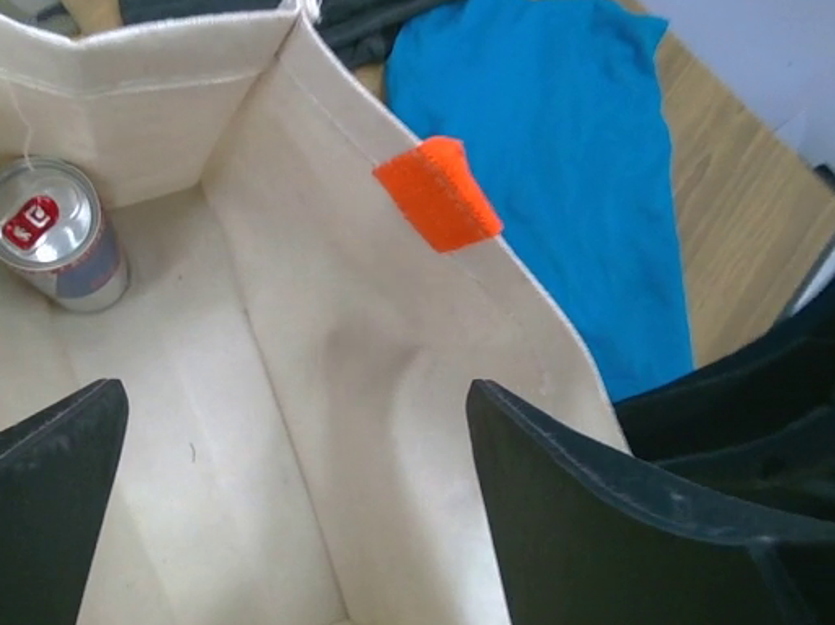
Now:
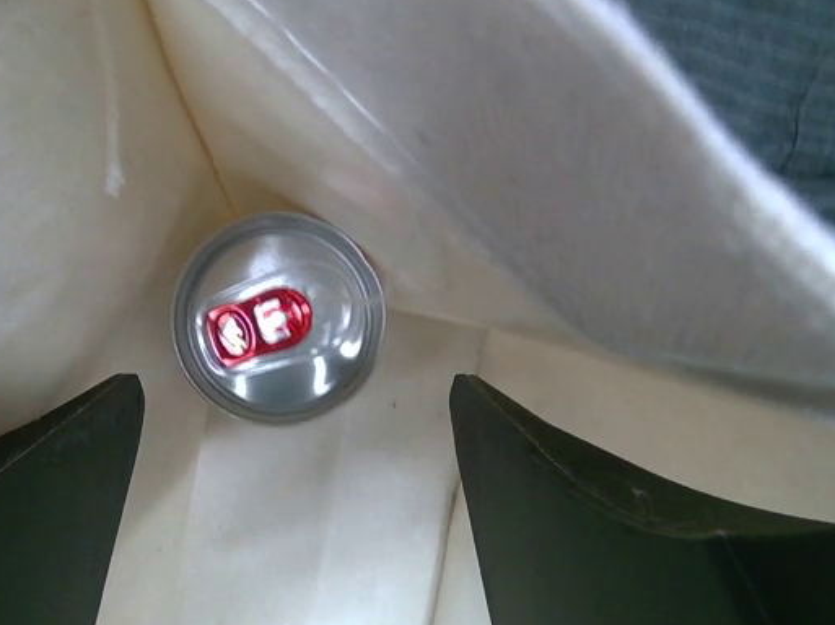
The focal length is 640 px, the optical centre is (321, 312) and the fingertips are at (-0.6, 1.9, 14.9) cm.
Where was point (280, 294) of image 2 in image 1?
[35, 201]
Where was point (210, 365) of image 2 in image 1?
[18, 253]
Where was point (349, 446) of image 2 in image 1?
[163, 315]
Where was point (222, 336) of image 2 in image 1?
[15, 235]
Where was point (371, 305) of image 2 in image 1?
[86, 188]
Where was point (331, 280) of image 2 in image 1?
[58, 183]
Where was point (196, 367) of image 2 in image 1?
[11, 257]
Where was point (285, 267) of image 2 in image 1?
[30, 188]
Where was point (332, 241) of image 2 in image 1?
[47, 164]
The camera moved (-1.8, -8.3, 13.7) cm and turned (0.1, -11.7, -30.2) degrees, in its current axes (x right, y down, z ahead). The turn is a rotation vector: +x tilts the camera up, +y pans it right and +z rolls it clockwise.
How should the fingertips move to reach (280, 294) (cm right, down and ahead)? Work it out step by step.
In image 1: (35, 201)
Lens distortion: small
Without the rotation = (35, 201) rotated by (-0.1, 11.7, 30.2) degrees = (262, 119)
Disparity in y = 119 - 294 = -175 px
Pixels from centre = 119 - 312 = -193 px
Depth = (focal length · move down - pixels from centre · move ahead) / disparity = (640 · (-8.3) - (-193) · 13.7) / (-175) = (-5312 - (-2644.1)) / (-175) = -2667.9 / (-175) = 15.2 cm
Right of the camera = (x - centre x) · depth / focal length = (280 - 321) · 15.2 / 640 = -1.0 cm
Down from the camera = (y - centre y) · depth / focal length = (294 - 312) · 15.2 / 640 = -0.4 cm
From the fingertips = (right, down, depth) - fingertips = (-1.0, -0.4, 15.2) - (-0.6, 1.9, 14.9) = (-0.4, -2.3, 0.3) cm
Between the fingers? no
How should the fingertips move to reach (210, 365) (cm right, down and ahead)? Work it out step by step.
In image 1: (18, 253)
Lens distortion: small
Without the rotation = (18, 253) rotated by (-0.1, 11.7, 30.2) degrees = (225, 155)
Disparity in y = 155 - 365 = -210 px
Pixels from centre = 155 - 312 = -157 px
Depth = (focal length · move down - pixels from centre · move ahead) / disparity = (640 · (-8.3) - (-157) · 13.7) / (-210) = (-5312 - (-2150.9)) / (-210) = -3161.1 / (-210) = 15.1 cm
Right of the camera = (x - centre x) · depth / focal length = (210 - 321) · 15.1 / 640 = -2.6 cm
Down from the camera = (y - centre y) · depth / focal length = (365 - 312) · 15.1 / 640 = 1.3 cm
From the fingertips = (right, down, depth) - fingertips = (-2.6, 1.3, 15.1) - (-0.6, 1.9, 14.9) = (-2.0, -0.6, 0.2) cm
Between the fingers? maybe
